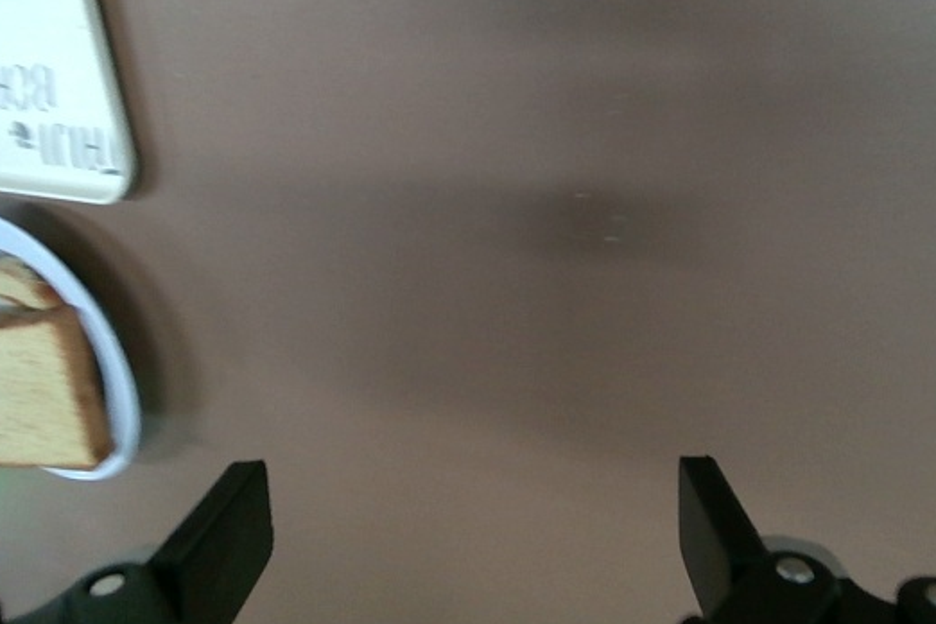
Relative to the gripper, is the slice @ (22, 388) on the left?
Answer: yes
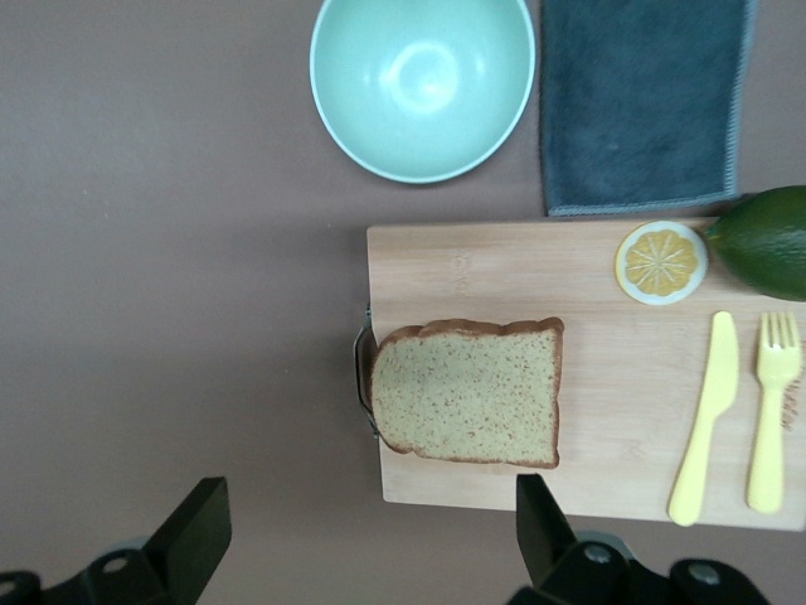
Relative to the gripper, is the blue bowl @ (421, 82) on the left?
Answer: no
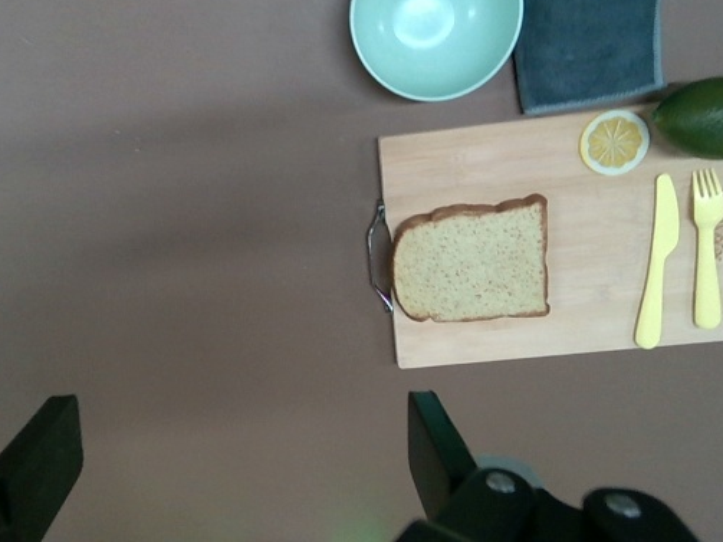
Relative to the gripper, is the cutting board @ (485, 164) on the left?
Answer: no
